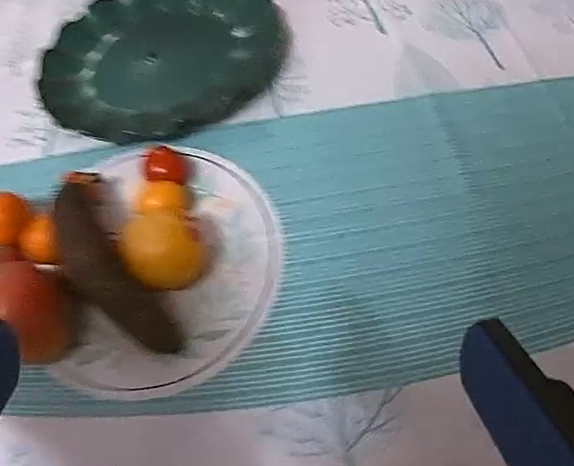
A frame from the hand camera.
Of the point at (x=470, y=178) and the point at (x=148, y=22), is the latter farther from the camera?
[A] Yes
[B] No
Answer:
A
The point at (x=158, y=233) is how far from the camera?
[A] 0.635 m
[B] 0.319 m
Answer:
B
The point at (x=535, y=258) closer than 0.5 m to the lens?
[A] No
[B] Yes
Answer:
B
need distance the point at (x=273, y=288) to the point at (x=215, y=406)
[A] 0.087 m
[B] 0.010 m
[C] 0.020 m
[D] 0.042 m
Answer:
A
